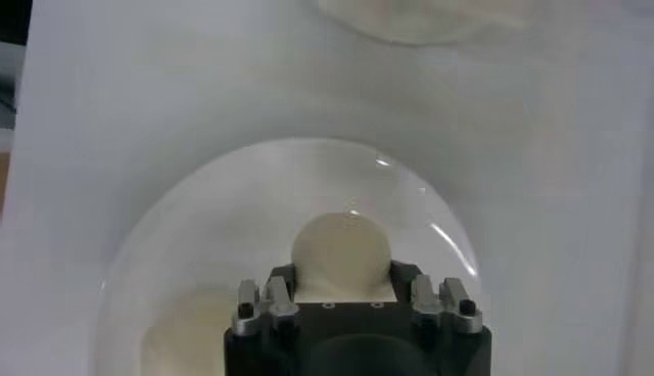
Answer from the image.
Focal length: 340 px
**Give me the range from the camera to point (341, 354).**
Roughly 12.9 centimetres.

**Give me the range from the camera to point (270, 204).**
Roughly 26.2 centimetres.

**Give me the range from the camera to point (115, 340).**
Roughly 23.9 centimetres.

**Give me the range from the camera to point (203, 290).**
Roughly 25.5 centimetres.

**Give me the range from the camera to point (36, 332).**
Roughly 23.7 centimetres.

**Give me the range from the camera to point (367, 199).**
Roughly 27.8 centimetres.

